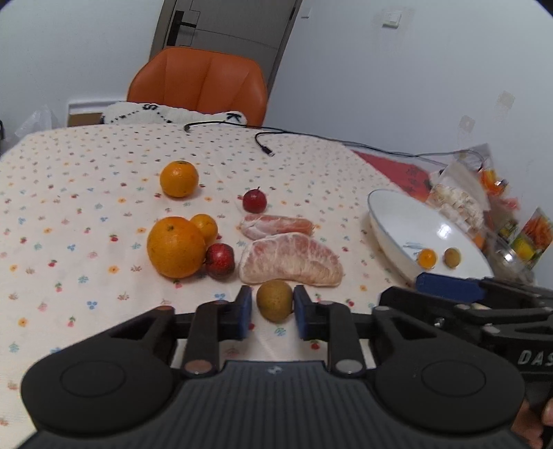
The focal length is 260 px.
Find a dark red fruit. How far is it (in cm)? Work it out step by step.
Location: (219, 255)
Edges: (220, 243), (220, 279)
Apparent span = 279 - 243 = 36 px
Physical span ≈ 2.6 cm
Distance from the camera = focal length * physical span / apparent span = 260 * 2.6 / 36 = 18.8 cm
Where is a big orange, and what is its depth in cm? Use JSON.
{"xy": [175, 245], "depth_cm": 15.4}
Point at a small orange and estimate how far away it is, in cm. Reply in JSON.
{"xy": [179, 178], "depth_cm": 22.9}
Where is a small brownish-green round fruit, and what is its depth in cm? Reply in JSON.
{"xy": [273, 298], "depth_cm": 15.3}
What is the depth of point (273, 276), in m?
0.192
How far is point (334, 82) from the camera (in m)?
1.194
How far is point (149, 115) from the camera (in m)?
0.648
